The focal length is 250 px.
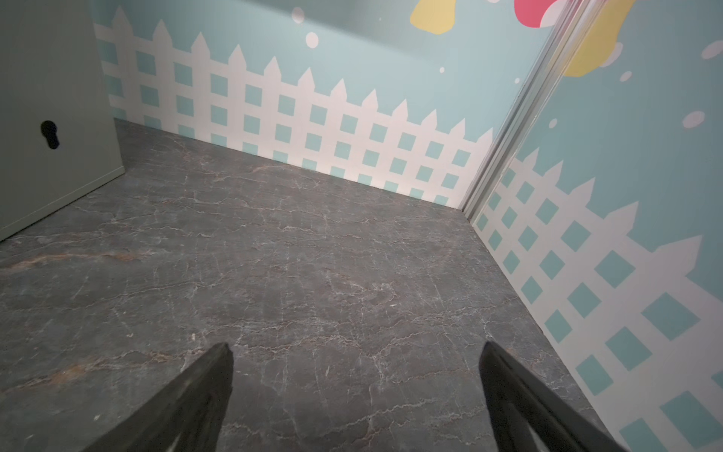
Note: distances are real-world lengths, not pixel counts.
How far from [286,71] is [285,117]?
0.241ft

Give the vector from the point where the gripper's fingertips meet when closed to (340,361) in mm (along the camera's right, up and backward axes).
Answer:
(-11, -64, -117)

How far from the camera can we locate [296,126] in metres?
0.49

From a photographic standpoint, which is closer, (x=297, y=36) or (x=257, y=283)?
(x=257, y=283)

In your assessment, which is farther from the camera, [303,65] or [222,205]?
[303,65]

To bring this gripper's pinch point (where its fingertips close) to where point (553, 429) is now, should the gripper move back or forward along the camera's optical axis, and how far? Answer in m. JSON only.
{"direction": "back", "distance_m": 0.034}

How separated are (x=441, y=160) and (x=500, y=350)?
1.585 feet

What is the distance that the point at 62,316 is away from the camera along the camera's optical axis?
7.15 inches

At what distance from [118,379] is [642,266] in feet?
1.54

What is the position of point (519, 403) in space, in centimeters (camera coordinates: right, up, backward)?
(4.6, -4.9, -7.1)

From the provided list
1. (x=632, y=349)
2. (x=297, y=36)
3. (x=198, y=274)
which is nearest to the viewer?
(x=198, y=274)

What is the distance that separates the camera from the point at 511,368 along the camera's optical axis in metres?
0.08

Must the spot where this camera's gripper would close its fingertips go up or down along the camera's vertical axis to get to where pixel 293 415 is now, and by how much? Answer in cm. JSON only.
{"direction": "down", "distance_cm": 7.8}

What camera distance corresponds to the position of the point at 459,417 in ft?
0.66

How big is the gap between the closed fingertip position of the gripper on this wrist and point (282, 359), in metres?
0.13

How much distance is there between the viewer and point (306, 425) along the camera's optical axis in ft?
0.56

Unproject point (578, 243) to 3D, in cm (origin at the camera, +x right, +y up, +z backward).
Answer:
(29.7, -3.4, -33.7)

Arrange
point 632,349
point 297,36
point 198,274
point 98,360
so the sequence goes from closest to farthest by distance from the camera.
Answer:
point 98,360
point 198,274
point 632,349
point 297,36

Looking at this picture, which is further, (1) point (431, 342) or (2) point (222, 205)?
(2) point (222, 205)

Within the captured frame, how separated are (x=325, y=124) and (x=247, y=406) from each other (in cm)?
42.9

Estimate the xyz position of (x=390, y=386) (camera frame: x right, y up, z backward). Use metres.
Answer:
(0.028, -0.130, -0.207)

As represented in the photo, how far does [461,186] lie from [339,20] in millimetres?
378

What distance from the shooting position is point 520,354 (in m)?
0.27

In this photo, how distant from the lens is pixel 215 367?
83 millimetres

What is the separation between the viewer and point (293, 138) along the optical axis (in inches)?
19.81

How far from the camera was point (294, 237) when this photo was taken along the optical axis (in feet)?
1.05

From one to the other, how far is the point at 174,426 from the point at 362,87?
480 millimetres
